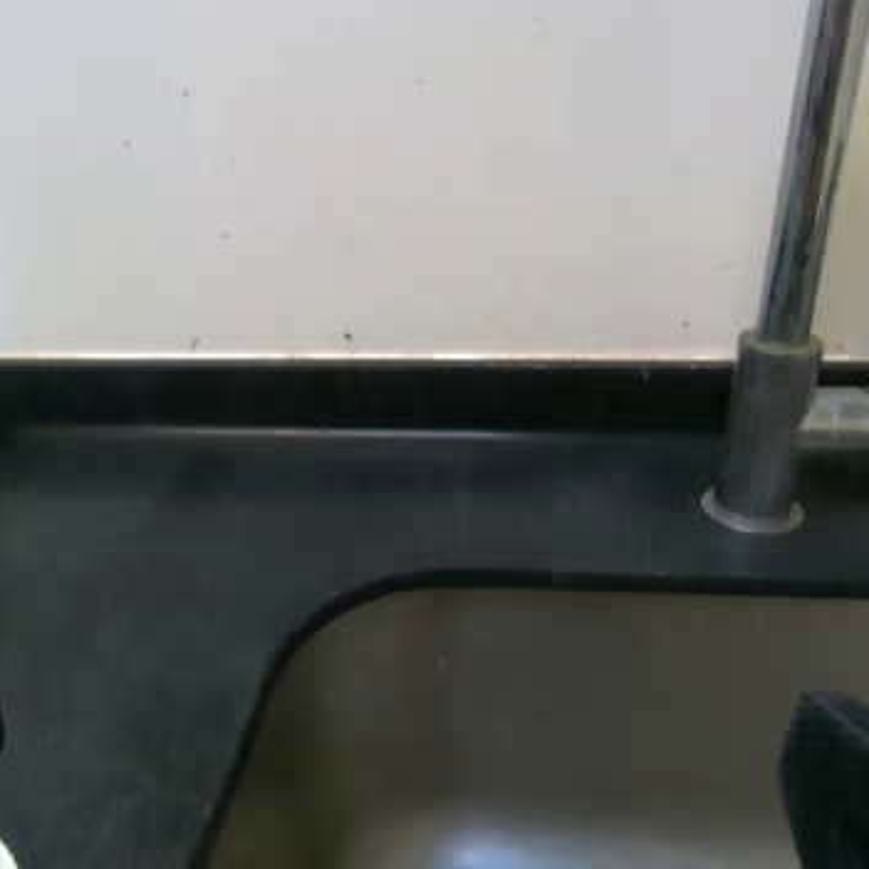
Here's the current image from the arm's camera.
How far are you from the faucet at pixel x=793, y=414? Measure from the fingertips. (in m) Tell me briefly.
The distance separating the faucet at pixel x=793, y=414 from the fingertips is 0.342 metres.

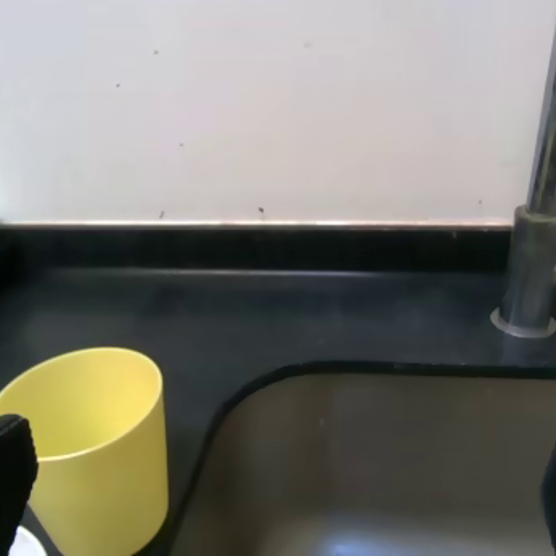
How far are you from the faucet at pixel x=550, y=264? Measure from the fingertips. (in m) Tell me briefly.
The distance separating the faucet at pixel x=550, y=264 from the fingertips is 0.343 metres.

